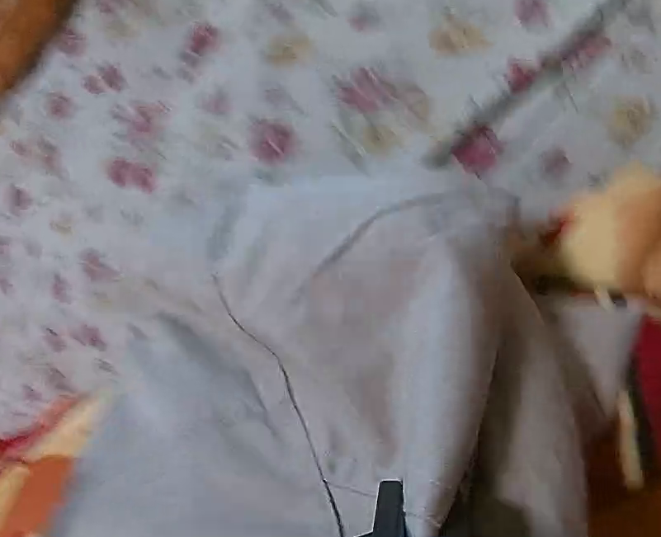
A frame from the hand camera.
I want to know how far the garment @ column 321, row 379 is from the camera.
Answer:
~0.137 meters.
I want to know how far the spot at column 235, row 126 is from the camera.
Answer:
~0.314 meters.
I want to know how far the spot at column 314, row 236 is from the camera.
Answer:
~0.153 meters.
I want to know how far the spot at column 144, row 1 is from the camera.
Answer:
~0.328 meters.
